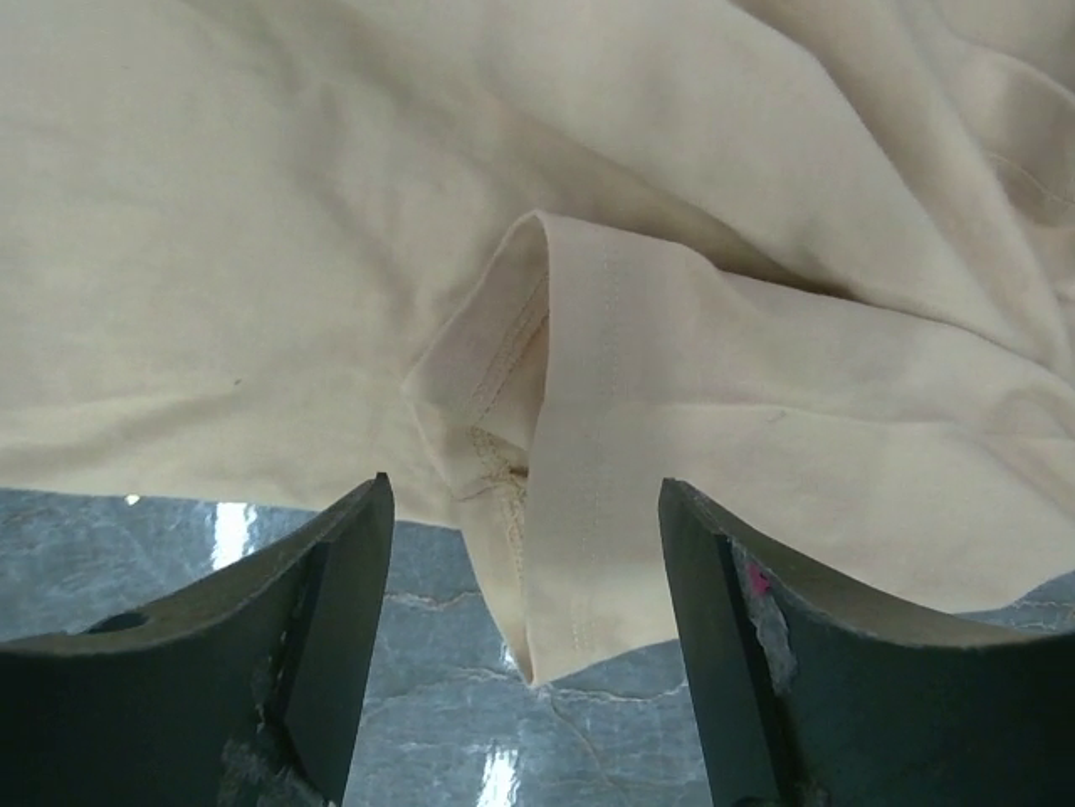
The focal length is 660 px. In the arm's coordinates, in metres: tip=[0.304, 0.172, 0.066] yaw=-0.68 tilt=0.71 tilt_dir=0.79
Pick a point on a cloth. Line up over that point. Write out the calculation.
Cloth: at (785, 295)
Spot straight below the gripper: (512, 449)
Offset right in the image ≈ 0.074 m
Offset up in the image ≈ 0.045 m
Image right, in the arm's axes = (cos(yaw), sin(yaw)) = (cos(-0.68), sin(-0.68)) = (0.778, -0.629)
Image up, in the arm's axes = (-sin(yaw), cos(yaw)) = (0.629, 0.778)
Move = offset right × image right + offset up × image up = 0.074 × (0.778, -0.629) + 0.045 × (0.629, 0.778) = (0.086, -0.012) m
New position = tip + move = (0.304, 0.172) + (0.086, -0.012) = (0.390, 0.160) m
Length of the move = √(0.086² + (-0.012)²) = 0.087 m
Already lined up (within 0.02 m)? 0.087 ≥ 0.02, so no
